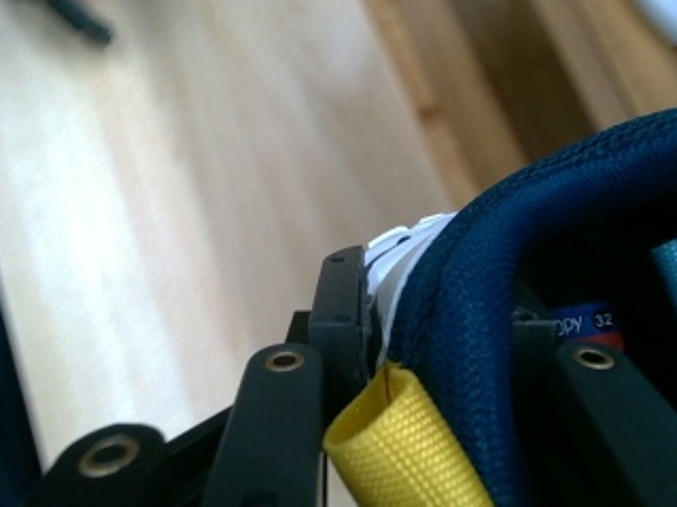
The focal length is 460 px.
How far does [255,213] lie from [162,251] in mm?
68

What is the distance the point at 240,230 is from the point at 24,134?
15.9cm

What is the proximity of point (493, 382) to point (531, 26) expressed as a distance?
0.447m

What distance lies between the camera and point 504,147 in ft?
1.249

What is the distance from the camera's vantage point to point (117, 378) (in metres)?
0.301

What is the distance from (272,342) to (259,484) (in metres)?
0.274

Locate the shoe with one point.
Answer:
(563, 242)

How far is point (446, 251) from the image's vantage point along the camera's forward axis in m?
0.081

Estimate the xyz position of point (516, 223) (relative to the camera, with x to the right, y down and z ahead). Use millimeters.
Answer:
(32, -5, 82)

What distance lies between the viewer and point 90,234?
32.1 centimetres

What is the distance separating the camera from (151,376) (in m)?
0.304

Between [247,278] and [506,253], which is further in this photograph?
[247,278]

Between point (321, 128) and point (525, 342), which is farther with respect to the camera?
point (321, 128)

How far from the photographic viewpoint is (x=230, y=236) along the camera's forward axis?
0.333 metres

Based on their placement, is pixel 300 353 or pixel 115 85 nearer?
pixel 300 353

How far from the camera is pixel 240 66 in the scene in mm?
367

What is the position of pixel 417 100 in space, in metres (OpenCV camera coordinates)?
(0.066, -0.127, 0.379)

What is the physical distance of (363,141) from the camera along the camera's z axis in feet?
1.202
